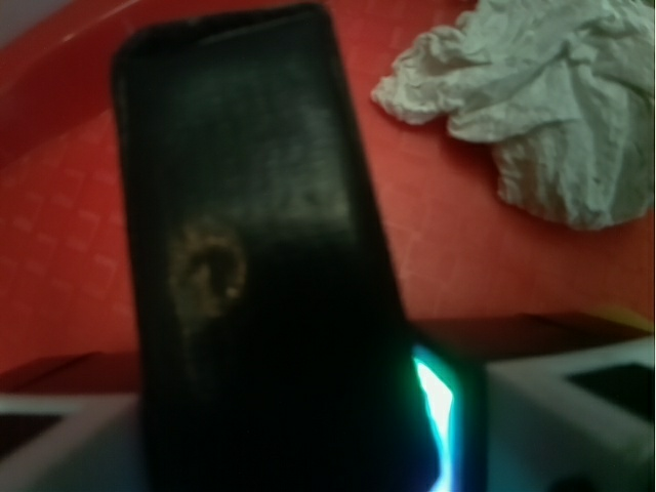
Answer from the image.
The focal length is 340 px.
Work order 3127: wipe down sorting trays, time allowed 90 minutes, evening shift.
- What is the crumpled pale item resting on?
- The red textured surface
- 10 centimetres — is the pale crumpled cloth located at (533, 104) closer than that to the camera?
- Yes.
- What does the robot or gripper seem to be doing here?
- It seems to be holding or reaching for a dark, flat-sided object above a red surface.
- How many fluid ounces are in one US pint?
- 16 fluid ounces
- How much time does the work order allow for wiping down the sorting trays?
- 90 minutes
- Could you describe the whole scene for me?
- A dark, blocky object with a worn brownish mark fills the middle of a dim, blurry close-up. Behind it is a red textured surface with a crumpled whitish item at the upper right. Pale and black parts, likely the gripper, show along the bottom, along with a bright bluish-white glint.
